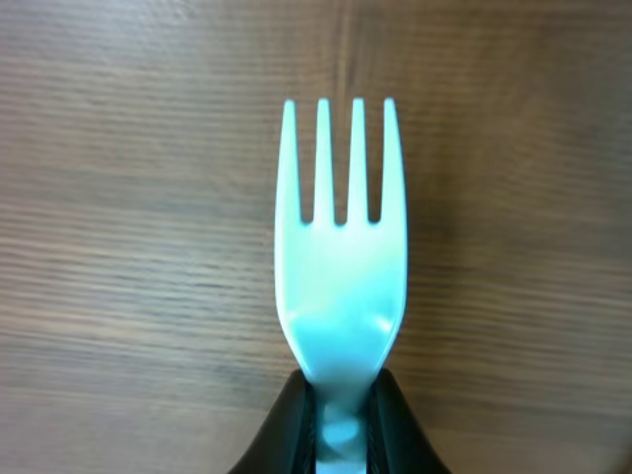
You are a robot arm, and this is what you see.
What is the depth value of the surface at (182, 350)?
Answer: Around 13.4 centimetres
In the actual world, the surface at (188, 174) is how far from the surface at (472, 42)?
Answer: Around 7.1 centimetres
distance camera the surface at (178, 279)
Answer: Around 12.2 centimetres
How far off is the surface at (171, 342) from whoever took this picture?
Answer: Around 13.3 centimetres
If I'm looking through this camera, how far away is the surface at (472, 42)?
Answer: Around 8.6 centimetres
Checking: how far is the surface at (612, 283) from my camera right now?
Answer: Around 10.5 centimetres
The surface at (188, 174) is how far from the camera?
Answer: Around 10.7 centimetres
